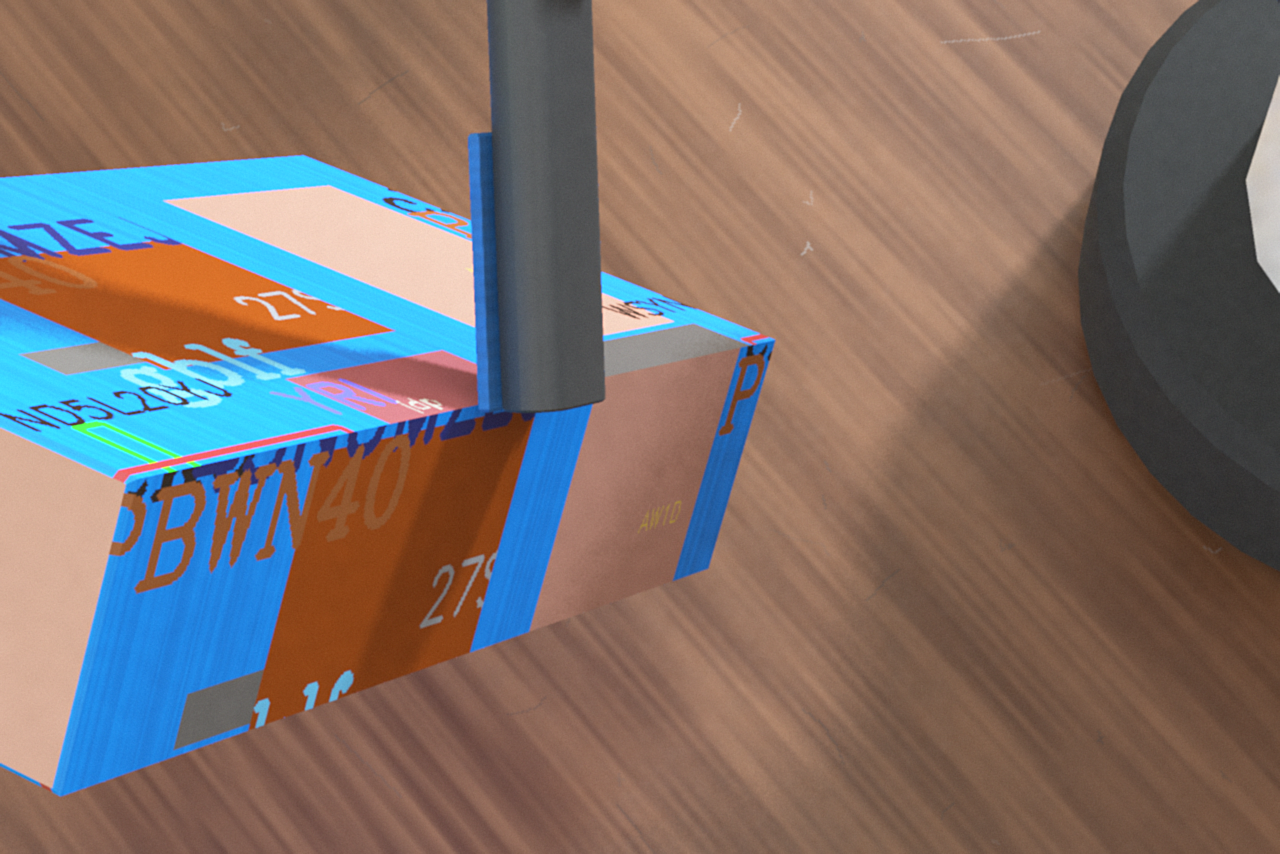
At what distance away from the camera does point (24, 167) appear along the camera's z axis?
0.588 meters

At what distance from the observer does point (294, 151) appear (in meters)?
0.589

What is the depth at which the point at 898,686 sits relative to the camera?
1.785ft

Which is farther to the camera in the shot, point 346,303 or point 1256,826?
point 1256,826

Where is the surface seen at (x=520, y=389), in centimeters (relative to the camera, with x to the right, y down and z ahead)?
(-1.5, -0.5, 40.8)

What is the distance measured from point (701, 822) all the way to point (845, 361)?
8.8 centimetres

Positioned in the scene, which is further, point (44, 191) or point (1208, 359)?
point (1208, 359)

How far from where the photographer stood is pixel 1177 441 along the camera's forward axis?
0.539m

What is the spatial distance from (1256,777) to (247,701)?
213 millimetres

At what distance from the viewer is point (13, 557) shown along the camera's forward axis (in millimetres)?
354

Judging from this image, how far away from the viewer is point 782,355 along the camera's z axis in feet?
1.873

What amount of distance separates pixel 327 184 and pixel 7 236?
3.55 inches

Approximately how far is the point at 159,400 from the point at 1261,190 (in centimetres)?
22.5

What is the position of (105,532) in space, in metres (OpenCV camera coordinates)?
(-0.057, 0.011, 0.349)

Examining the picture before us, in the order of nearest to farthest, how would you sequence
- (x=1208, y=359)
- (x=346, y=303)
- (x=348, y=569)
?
1. (x=348, y=569)
2. (x=346, y=303)
3. (x=1208, y=359)

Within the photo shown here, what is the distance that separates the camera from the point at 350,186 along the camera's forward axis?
51.3cm

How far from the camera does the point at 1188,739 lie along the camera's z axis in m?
0.540

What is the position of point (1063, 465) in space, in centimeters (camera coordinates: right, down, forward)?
(7.3, 0.7, 56.1)

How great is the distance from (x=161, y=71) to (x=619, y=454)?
0.178 m

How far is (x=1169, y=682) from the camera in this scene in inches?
21.42

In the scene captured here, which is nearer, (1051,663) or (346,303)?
(346,303)

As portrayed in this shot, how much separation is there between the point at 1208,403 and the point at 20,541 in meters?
0.237

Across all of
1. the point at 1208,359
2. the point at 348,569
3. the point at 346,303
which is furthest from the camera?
the point at 1208,359
